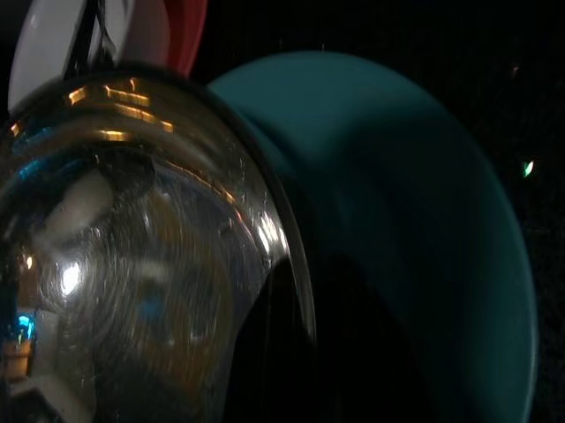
- Of the bowl at (133, 265) and pixel (468, 390), which one is farther from the camera?
- the bowl at (133, 265)
- Say which is nearer to the lens: pixel (263, 158) or pixel (461, 181).
- pixel (263, 158)
- Depth to pixel (408, 151), please. Roughly is fine. Write numbers in words.
- thirteen centimetres
- Quick one: how much further out is pixel (15, 128) than pixel (312, 302)? Roughly is fine. Write numbers in words.
- seven centimetres
- What depth does the camera see the plate at (415, 229) at? Roughly is fine. Write numbers in words.
- thirteen centimetres
